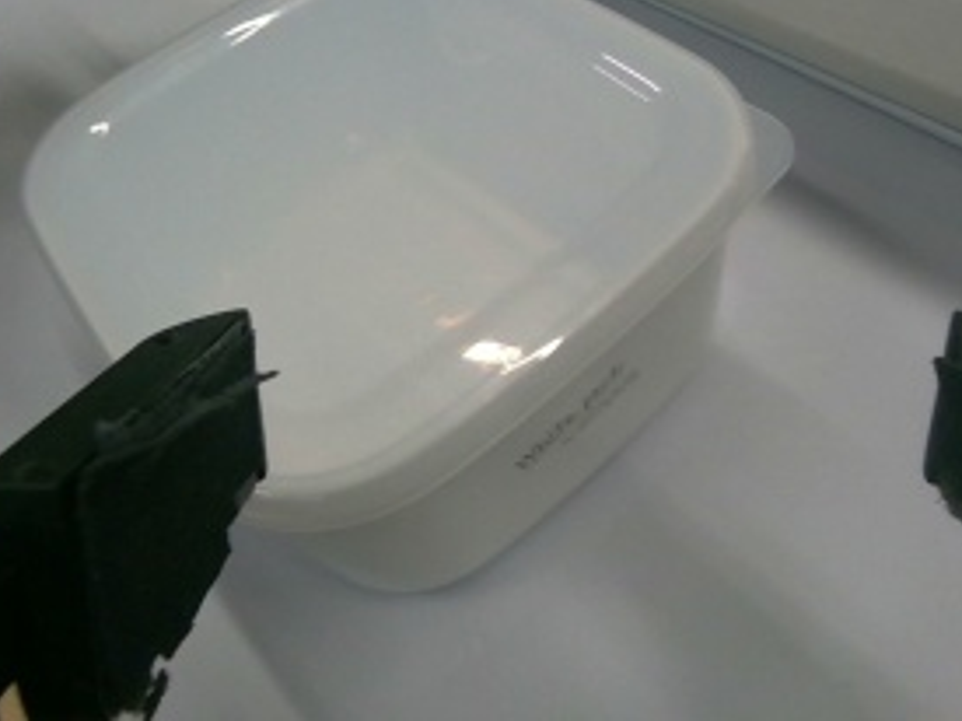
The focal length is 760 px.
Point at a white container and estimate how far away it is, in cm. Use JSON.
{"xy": [407, 99], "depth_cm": 15.1}
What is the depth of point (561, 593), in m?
0.153
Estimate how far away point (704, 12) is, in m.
0.237
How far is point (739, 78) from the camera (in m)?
0.231
